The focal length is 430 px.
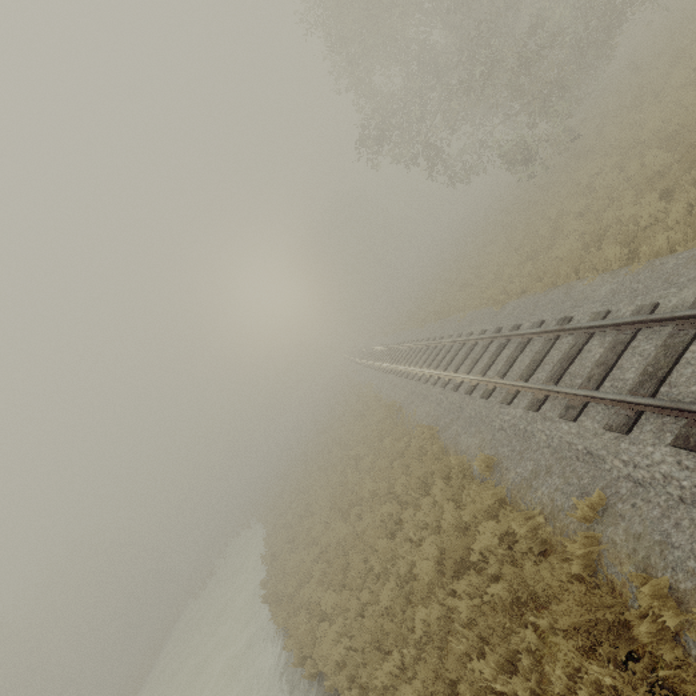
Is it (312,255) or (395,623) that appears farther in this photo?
(312,255)

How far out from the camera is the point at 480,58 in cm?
2027

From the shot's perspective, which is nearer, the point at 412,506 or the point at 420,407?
the point at 412,506

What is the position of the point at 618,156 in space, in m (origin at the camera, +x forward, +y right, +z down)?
(15.13, 9.37, -6.57)

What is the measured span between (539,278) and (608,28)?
14.7 meters

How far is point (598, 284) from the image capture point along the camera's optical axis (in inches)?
398

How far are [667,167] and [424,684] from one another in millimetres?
13441

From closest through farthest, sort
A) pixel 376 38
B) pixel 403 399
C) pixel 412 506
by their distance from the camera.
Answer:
pixel 412 506 → pixel 403 399 → pixel 376 38

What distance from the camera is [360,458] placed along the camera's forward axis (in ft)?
63.8

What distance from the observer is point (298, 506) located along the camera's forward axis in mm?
24264

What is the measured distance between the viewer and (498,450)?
29.6ft

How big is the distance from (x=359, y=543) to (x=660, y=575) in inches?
363

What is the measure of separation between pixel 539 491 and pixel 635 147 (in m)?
13.5

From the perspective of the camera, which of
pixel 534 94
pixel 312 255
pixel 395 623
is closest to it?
pixel 395 623

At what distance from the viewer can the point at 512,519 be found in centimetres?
717

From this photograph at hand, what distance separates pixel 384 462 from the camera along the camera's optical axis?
15.6m

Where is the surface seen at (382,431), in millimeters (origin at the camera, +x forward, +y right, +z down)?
(18464, 1505, 3710)

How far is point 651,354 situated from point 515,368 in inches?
159

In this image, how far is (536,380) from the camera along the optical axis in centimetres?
924

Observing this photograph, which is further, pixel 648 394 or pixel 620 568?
pixel 648 394
